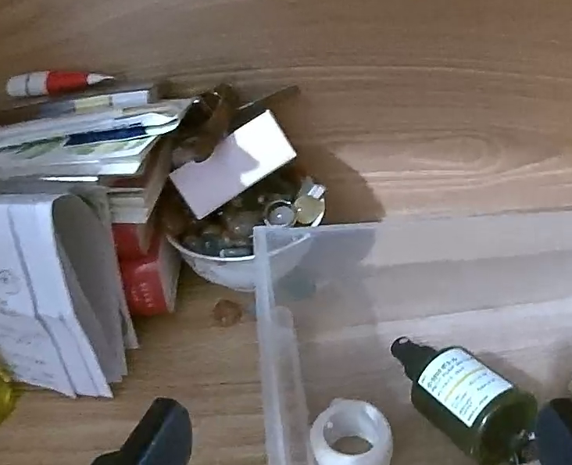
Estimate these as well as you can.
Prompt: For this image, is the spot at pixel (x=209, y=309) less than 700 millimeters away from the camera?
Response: Yes

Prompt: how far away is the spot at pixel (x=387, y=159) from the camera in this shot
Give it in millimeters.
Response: 374 millimeters, roughly.

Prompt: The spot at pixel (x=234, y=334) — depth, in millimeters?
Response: Depth: 306 millimeters.

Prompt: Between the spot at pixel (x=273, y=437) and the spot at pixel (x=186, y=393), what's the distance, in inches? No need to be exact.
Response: Estimated: 5 inches.

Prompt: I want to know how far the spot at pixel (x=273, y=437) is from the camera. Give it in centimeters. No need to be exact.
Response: Approximately 16 centimeters.

